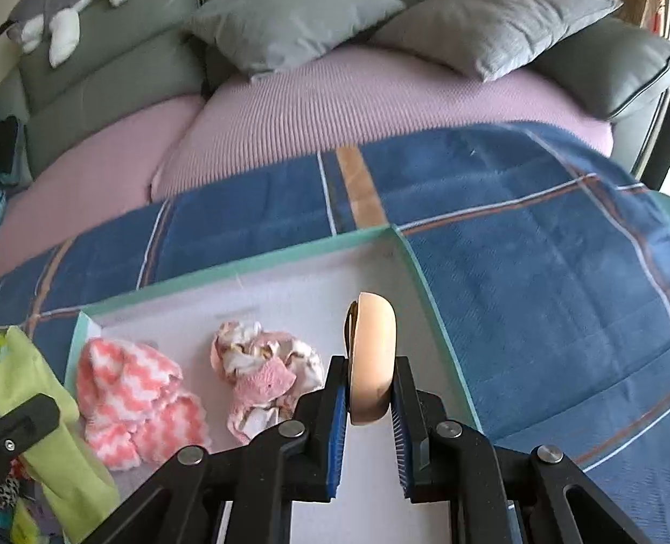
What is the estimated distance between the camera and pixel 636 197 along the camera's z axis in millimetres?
211

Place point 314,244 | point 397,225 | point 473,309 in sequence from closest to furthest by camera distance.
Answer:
point 473,309 < point 314,244 < point 397,225

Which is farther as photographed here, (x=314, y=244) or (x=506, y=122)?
(x=506, y=122)

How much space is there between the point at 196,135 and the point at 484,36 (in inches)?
18.82

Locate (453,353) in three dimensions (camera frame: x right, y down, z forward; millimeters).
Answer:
(62, 43, 164)

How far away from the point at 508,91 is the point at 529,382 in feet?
1.493

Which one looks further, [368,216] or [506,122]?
[506,122]

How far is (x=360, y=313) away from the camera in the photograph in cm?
10.9

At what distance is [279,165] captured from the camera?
35.8cm

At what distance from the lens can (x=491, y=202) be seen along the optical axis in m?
0.256

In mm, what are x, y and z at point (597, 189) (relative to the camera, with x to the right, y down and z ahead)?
(237, -78, 226)

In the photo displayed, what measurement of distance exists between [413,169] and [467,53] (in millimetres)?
266

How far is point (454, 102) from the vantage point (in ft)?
1.323

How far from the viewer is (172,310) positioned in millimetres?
251

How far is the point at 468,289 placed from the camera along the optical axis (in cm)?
21.1

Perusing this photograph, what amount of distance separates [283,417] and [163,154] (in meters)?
0.573

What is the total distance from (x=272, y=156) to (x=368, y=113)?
140 millimetres

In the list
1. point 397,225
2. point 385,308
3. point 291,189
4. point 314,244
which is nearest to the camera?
point 385,308

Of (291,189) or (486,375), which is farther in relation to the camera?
(291,189)

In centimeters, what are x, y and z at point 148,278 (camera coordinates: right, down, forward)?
(-18.0, 0.5, 28.4)

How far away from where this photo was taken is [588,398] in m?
0.144

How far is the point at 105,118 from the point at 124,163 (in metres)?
0.415

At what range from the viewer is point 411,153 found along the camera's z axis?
326mm
